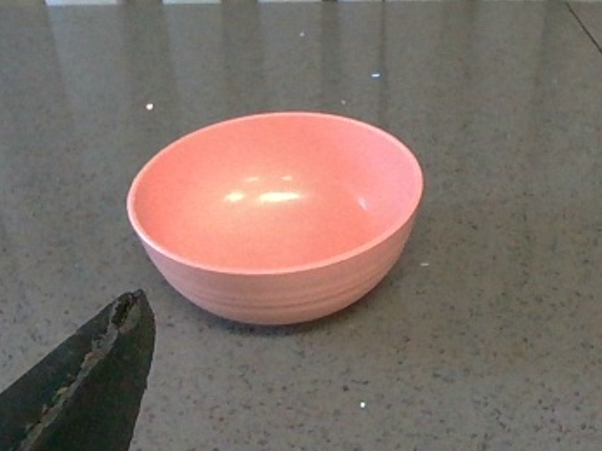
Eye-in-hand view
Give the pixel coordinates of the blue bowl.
I can't see the blue bowl here.
